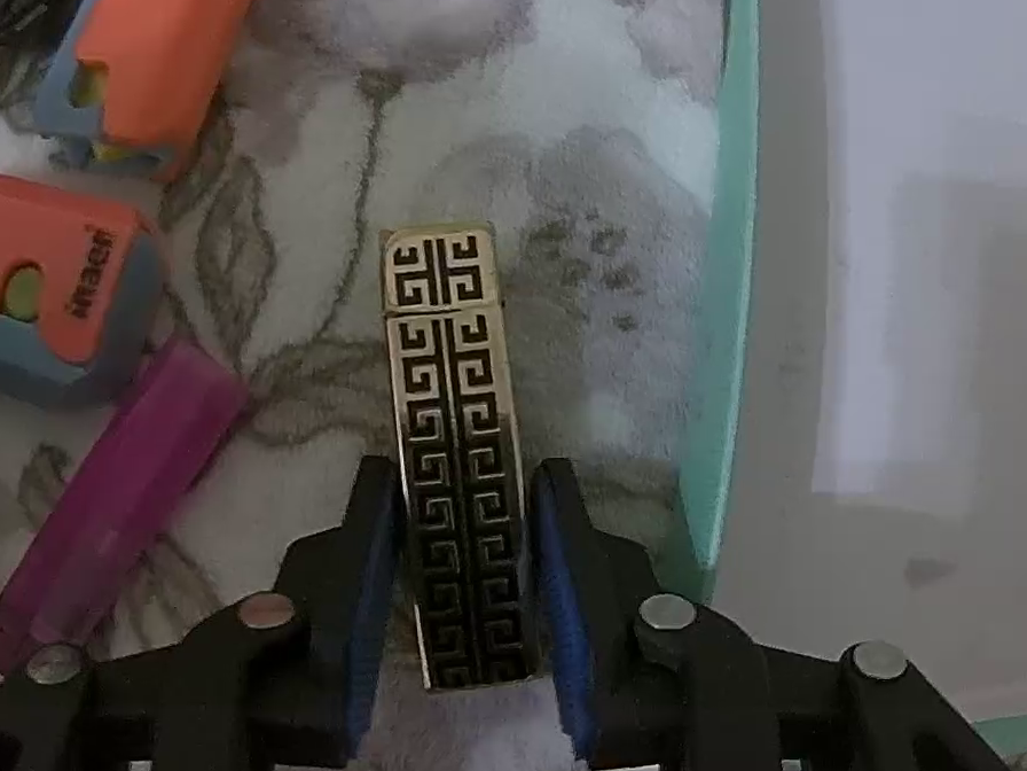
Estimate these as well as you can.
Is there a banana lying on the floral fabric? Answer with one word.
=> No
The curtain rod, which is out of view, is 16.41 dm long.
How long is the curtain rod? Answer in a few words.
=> 16.41 dm long
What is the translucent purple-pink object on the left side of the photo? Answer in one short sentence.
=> It is a long, narrow, translucent purple-pink plastic piece, though its exact use isn't clear.
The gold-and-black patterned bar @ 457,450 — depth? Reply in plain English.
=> 113 mm, roughly.
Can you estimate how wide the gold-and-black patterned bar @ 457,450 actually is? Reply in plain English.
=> I'd estimate 20 mm.
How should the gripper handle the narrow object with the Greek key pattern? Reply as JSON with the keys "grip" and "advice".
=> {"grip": "pinch across the two long sides", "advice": "Close the jaws gently but firmly, and lift slowly so it doesn't slip."}
